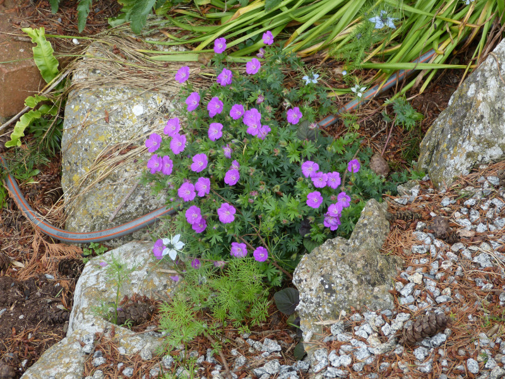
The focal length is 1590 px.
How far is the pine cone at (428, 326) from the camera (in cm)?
260.0
